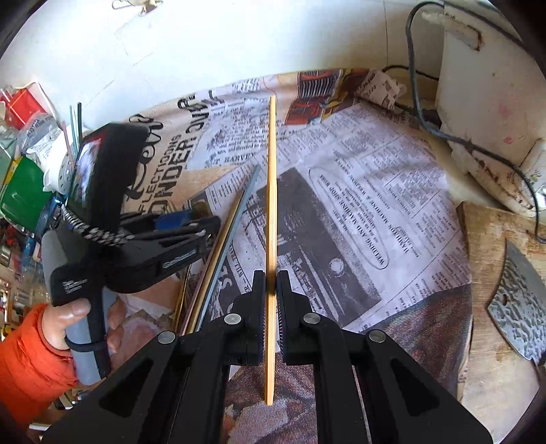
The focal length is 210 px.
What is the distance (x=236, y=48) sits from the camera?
248 millimetres

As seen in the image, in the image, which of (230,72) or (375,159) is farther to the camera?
(230,72)

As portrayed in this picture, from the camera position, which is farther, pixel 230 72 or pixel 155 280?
pixel 230 72

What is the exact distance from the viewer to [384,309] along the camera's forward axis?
0.497ft

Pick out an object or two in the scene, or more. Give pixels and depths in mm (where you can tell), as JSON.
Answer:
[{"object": "yellow wooden chopstick", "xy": [272, 191], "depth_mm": 142}, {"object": "wooden board", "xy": [479, 279]}, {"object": "cleaver blade", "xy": [519, 304]}]

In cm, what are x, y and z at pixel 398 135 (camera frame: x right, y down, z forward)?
(17.5, -12.0, 22.3)

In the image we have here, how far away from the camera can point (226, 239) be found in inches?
8.72

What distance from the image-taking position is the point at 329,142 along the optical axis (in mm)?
246

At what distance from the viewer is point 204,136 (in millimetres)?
326

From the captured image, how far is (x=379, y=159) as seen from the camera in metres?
0.21

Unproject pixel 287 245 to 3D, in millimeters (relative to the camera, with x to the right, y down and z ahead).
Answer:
(20, 19, 203)

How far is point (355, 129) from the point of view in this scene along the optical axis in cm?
24.5

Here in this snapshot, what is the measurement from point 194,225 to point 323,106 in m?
0.26

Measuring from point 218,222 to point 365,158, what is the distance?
0.603 ft

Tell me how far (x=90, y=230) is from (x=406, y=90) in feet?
1.28

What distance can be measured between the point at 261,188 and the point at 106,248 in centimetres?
17.8

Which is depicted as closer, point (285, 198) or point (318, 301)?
point (318, 301)

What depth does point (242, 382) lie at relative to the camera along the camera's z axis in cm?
15.6
